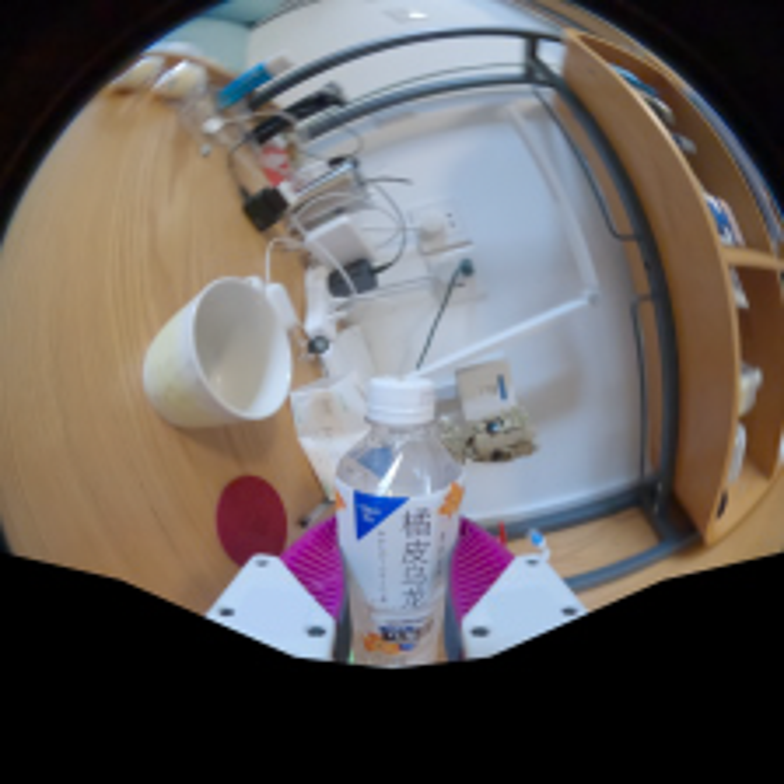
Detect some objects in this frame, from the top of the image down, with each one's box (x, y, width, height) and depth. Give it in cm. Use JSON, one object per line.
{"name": "black power adapter", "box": [242, 189, 48, 42], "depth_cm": 29.2}
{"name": "white wall socket", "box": [410, 200, 62, 56], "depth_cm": 43.3}
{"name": "white power adapter", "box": [304, 217, 70, 53], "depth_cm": 36.7}
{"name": "white wall socket", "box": [427, 245, 59, 59], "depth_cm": 45.4}
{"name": "black power adapter", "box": [329, 259, 49, 39], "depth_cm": 38.8}
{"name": "white mug", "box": [144, 276, 146, 151], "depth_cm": 21.7}
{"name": "dark red round coaster", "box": [217, 476, 70, 91], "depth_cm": 22.6}

